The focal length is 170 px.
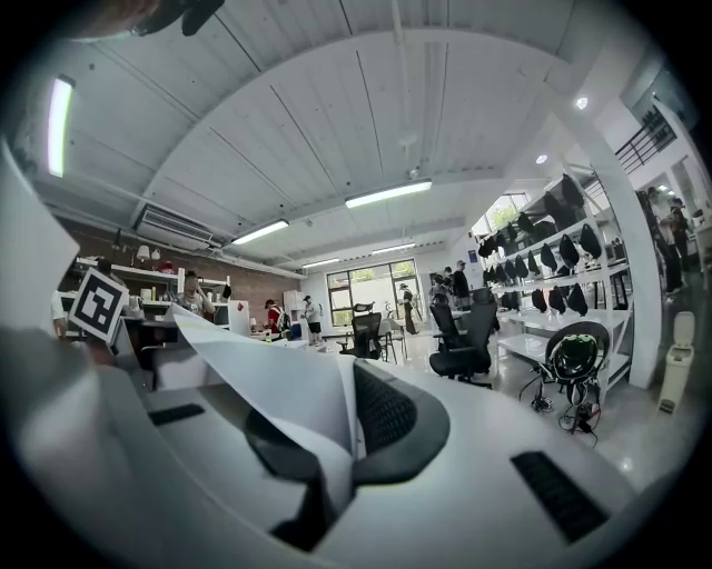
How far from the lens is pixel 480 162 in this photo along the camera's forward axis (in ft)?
6.111

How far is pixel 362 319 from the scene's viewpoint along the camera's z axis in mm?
2225

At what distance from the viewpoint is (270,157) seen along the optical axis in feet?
5.156

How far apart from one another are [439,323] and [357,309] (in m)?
1.119

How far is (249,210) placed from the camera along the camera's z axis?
2426 mm

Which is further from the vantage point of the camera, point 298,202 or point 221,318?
point 221,318

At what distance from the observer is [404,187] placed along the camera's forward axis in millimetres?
1926

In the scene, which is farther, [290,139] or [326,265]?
[326,265]

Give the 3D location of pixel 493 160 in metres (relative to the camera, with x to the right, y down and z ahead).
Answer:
(2.058, -1.759, 1.771)

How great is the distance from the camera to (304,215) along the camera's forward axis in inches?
102.29

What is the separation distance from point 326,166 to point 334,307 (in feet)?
12.941

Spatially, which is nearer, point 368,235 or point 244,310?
point 244,310

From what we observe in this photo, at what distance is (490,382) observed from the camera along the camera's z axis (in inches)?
56.95

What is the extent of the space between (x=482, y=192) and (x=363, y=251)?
3.310 meters

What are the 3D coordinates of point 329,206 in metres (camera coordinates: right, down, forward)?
(-0.403, -1.130, 2.498)

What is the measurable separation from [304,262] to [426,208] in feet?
12.039

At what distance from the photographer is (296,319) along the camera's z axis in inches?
200.07

